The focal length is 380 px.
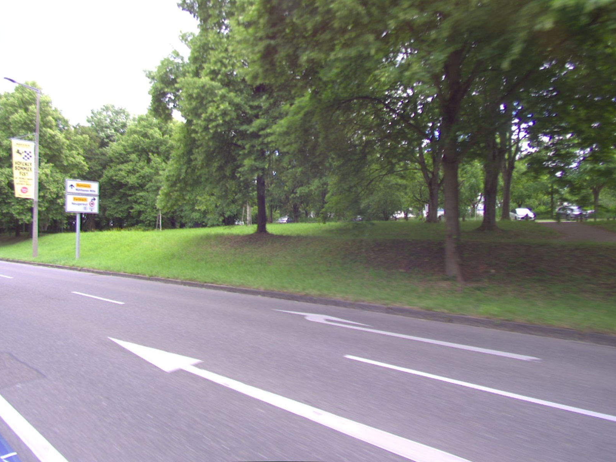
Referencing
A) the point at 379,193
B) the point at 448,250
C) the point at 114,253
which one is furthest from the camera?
the point at 379,193

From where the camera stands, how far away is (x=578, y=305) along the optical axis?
747 cm

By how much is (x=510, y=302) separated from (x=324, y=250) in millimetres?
7812

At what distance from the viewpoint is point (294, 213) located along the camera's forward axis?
161 ft

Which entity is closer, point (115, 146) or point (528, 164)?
point (528, 164)

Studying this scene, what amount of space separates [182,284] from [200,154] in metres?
7.77

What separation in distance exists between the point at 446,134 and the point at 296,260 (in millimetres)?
7083

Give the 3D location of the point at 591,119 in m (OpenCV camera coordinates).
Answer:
(6.96, -2.68, 9.96)

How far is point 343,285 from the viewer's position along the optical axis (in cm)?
989

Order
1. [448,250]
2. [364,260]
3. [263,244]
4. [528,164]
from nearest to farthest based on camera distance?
[448,250] < [528,164] < [364,260] < [263,244]

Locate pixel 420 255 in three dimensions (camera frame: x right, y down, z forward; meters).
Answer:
(3.54, 0.75, 12.39)

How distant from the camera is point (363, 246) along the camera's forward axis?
46.5ft

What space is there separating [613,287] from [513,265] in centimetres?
225

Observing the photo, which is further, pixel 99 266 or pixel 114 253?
pixel 114 253

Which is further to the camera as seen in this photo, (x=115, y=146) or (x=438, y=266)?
(x=115, y=146)

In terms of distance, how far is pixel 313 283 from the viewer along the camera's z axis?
1002 cm

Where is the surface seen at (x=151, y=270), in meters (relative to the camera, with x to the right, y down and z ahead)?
(-5.87, 1.45, 13.98)

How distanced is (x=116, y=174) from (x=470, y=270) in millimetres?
50975

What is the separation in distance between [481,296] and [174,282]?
8.86 metres

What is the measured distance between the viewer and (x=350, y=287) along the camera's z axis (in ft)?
30.3

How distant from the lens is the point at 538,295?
821cm

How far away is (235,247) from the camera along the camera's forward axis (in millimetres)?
17759

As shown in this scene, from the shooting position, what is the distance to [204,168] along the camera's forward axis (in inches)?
831
